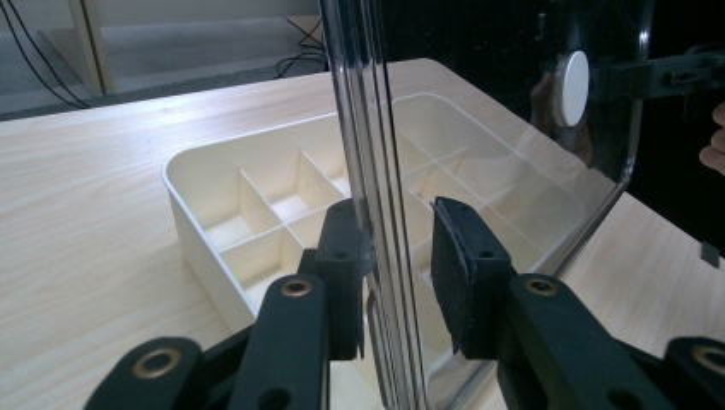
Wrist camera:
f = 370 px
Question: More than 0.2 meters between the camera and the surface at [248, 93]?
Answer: yes

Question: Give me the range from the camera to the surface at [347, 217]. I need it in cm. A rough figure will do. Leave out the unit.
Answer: 10

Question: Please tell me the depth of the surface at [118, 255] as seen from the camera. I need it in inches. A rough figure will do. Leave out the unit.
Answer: 10

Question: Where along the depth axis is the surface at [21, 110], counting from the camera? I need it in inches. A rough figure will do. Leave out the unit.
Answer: 42

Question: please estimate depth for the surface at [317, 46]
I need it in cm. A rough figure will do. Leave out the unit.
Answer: 200

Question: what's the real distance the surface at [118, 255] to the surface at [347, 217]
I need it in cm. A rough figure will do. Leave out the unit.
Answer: 24

